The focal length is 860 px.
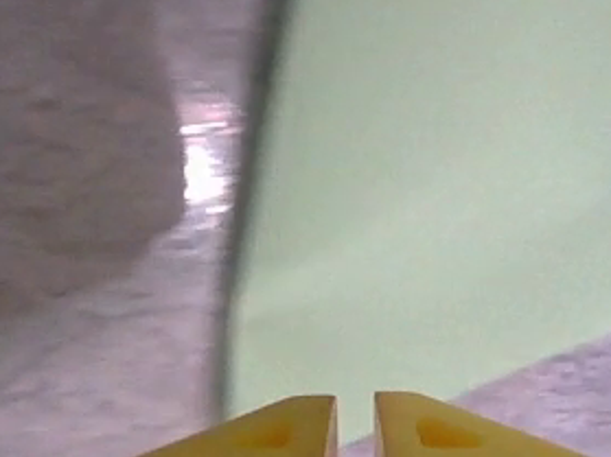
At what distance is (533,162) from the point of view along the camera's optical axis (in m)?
0.13

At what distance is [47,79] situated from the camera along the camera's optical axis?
82 millimetres

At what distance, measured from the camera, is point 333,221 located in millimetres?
114

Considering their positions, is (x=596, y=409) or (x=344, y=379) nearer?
(x=344, y=379)

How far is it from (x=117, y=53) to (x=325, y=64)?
0.083 feet

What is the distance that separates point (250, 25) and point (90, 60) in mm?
17

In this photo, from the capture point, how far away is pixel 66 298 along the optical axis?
0.320 feet

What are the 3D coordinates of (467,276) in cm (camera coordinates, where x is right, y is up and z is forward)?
(2.6, -0.7, 13.7)

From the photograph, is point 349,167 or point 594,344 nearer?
point 349,167

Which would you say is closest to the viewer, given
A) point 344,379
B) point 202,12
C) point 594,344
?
point 202,12

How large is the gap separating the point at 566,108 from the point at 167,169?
0.210 feet

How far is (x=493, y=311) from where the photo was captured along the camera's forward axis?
14.7 centimetres

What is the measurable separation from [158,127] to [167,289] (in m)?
0.02

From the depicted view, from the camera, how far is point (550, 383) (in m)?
0.17

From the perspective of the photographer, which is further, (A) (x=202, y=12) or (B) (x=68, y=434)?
(B) (x=68, y=434)

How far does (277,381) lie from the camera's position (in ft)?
0.41

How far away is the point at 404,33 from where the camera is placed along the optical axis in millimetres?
102

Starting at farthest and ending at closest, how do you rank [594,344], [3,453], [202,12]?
[594,344], [3,453], [202,12]

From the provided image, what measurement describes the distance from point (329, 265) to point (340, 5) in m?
0.04

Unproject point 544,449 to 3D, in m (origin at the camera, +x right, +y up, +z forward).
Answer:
(0.021, -0.019, 0.076)

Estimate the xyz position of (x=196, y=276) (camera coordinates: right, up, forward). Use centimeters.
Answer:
(-1.3, -0.6, 10.6)

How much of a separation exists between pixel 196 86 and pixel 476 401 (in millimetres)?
94

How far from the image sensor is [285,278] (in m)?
0.12
